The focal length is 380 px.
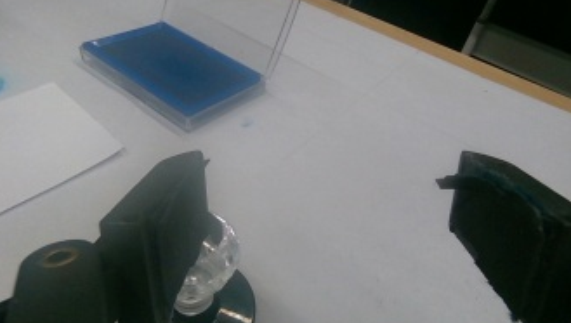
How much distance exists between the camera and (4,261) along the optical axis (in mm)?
190

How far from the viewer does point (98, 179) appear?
237 millimetres

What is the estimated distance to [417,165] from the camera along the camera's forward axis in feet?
0.961

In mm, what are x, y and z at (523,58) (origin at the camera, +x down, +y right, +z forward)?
(-432, 995, 1534)

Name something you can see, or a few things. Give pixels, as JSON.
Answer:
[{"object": "stamp", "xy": [200, 296]}]

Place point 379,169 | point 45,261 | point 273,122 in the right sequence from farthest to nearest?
1. point 273,122
2. point 379,169
3. point 45,261

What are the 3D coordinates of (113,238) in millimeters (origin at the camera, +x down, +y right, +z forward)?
(13, -29, 65)

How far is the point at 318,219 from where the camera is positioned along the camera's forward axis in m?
0.238

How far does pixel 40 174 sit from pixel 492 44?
5.858 feet

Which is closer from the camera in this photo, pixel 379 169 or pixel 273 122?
pixel 379 169

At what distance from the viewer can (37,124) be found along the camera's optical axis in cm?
26.6

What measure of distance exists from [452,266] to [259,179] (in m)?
0.133

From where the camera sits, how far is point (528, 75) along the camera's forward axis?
1.551 m

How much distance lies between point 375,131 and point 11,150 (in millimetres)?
263

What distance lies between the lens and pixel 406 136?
0.320m

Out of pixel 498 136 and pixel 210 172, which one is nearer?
pixel 210 172

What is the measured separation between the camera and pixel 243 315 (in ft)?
0.526

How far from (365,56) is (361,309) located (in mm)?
305
